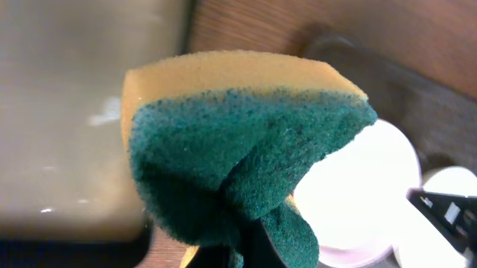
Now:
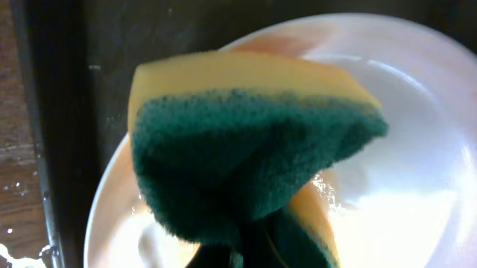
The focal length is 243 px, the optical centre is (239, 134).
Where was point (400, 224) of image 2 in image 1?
[362, 206]
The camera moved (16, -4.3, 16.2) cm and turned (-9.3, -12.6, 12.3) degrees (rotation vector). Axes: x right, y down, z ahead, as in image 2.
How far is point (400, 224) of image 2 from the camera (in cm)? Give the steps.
Same point in image 1: (362, 206)
Lens distortion: small
Corrected for the turn = (362, 206) rotated by (9.3, 12.6, -12.3) degrees = (444, 136)
Disparity in y = 136 - 224 = -88 px
Pixels from centre = 136 - 134 = 2 px
Depth = (focal length * move down - pixels from centre * move ahead) / disparity = (243 * (-4.3) - 2 * 16.2) / (-88) = (-1044.9 - 32.4) / (-88) = -1077.3 / (-88) = 12.2 cm
